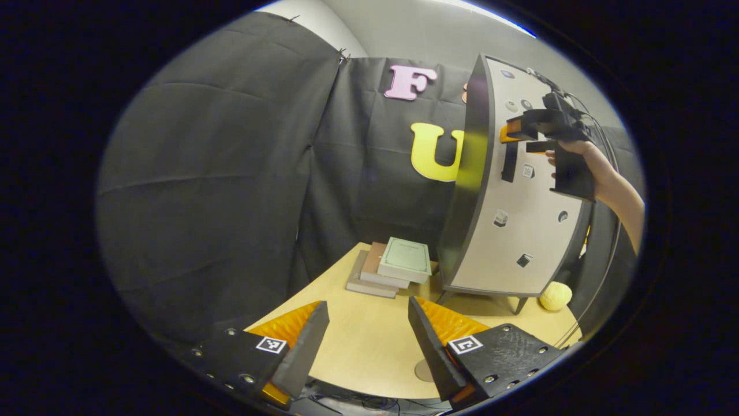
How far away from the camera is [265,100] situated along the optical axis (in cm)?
58.3

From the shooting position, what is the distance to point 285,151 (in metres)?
0.796

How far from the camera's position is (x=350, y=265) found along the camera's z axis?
0.767 m

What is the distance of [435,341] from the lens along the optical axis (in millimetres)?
78

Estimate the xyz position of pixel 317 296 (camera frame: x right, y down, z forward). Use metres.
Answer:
(-0.160, 0.315, 0.521)

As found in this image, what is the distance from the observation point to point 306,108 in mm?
822

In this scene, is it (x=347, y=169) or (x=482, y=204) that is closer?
(x=482, y=204)

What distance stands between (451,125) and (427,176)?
14.52 inches

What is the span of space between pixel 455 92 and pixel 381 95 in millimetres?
456

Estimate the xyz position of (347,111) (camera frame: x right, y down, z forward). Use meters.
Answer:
(-0.117, -0.653, 0.929)

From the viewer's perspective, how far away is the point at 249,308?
2.367 ft

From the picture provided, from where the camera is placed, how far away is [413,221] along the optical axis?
0.948m

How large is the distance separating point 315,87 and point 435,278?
4.255ft

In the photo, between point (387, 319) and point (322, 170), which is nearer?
point (387, 319)

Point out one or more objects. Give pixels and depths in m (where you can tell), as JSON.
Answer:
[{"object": "black vertical handle", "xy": [509, 162], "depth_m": 0.327}, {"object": "wooden table", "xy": [369, 359]}, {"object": "yellow ball", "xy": [555, 296]}, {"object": "cabinet", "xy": [514, 231], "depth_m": 0.375}, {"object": "round coaster", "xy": [424, 370]}]

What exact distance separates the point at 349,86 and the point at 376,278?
3.958 feet

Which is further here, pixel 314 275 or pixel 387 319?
pixel 314 275

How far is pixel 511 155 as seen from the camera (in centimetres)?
32.0
